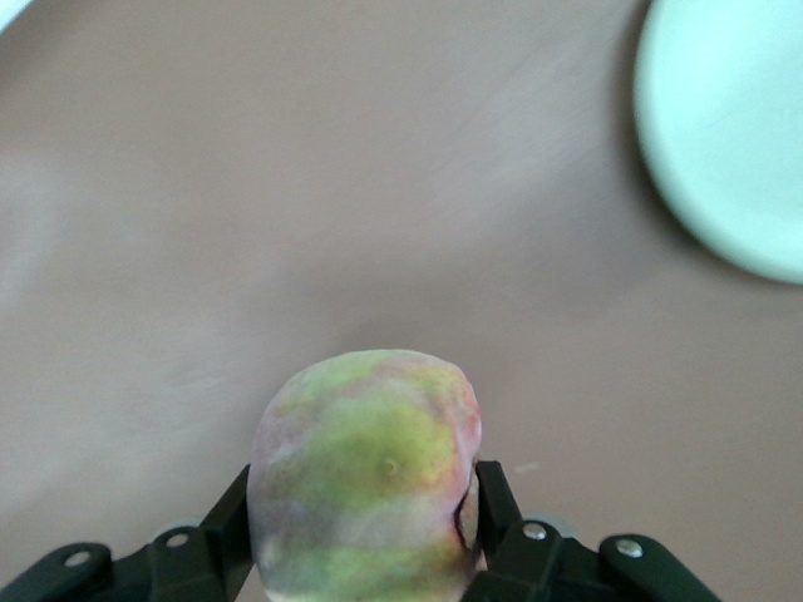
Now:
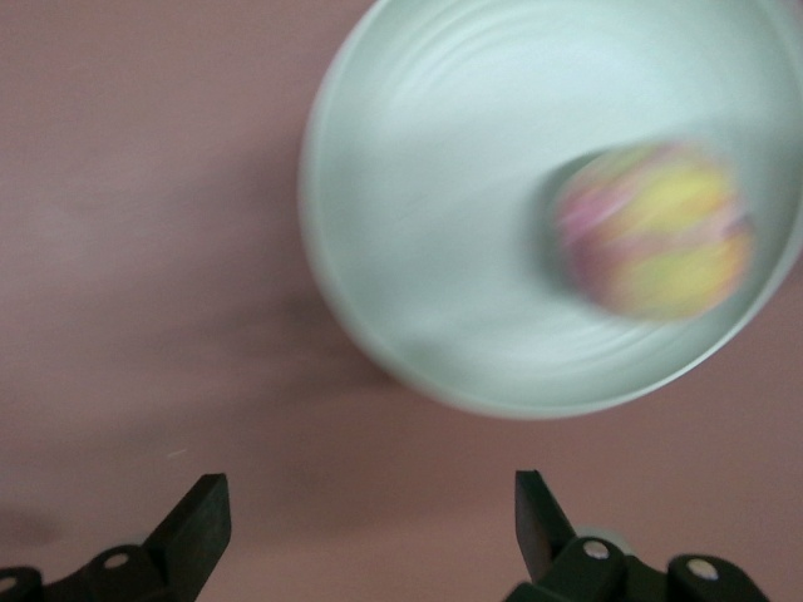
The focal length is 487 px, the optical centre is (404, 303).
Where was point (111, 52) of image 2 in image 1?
[429, 88]
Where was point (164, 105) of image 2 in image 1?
[481, 116]
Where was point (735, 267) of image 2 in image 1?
out of view
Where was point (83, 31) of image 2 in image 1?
[405, 81]
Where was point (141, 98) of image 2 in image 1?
[459, 117]
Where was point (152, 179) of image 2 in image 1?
[477, 184]
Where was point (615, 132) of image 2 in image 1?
out of view
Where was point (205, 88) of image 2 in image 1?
[514, 89]
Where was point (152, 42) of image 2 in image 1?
[464, 68]
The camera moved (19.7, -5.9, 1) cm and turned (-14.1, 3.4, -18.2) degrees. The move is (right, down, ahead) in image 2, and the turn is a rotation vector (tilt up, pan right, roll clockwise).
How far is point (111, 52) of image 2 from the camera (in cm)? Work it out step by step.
Match in image 1: (429, 88)
Lens distortion: small
Corrected for the turn = (429, 88) rotated by (14.1, -3.4, 18.2) degrees = (498, -54)
Parallax in x = 498 - 111 = 387 px
Pixels from centre = 498 - 404 = 94 px
Depth = (focal length · move right - pixels from centre · move ahead) / parallax = (487 · 19.7 - 94 · 1) / 387 = (9593.9 - 94) / 387 = 9499.9 / 387 = 24.5 cm
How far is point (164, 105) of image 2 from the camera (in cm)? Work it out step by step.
Match in image 1: (481, 116)
Lens distortion: small
Corrected for the turn = (481, 116) rotated by (14.1, -3.4, 18.2) degrees = (541, 1)
Parallax in x = 541 - 164 = 377 px
Pixels from centre = 541 - 404 = 137 px
Depth = (focal length · move right - pixels from centre · move ahead) / parallax = (487 · 19.7 - 137 · 1) / 377 = (9593.9 - 137) / 377 = 9456.9 / 377 = 25.1 cm
